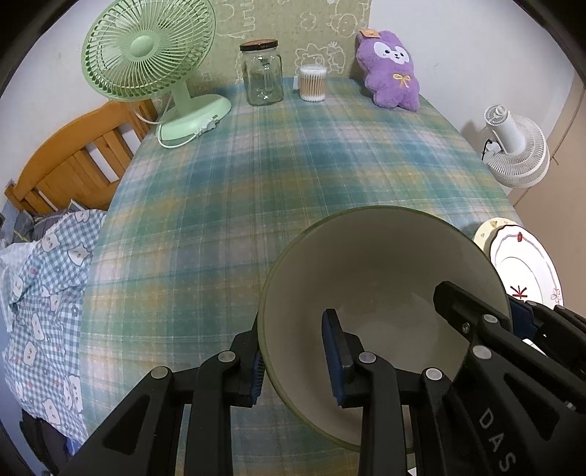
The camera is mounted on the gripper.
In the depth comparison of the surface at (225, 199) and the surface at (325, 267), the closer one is the surface at (325, 267).
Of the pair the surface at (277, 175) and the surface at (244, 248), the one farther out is the surface at (277, 175).
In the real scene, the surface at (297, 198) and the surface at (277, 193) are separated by 2.5 cm, point to point.
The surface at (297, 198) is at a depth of 26.0 cm.
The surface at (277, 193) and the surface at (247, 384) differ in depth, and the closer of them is the surface at (247, 384).
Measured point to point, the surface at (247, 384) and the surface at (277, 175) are 25.9 cm apart.
